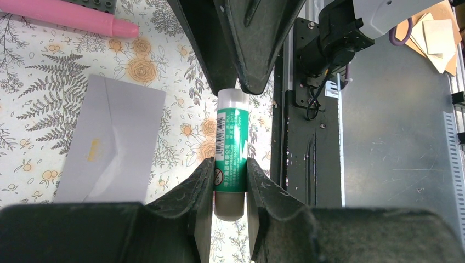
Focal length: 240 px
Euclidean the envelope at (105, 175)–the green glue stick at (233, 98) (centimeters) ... 27
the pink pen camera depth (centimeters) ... 32
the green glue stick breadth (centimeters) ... 2
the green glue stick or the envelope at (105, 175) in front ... green glue stick
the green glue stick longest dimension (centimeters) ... 8
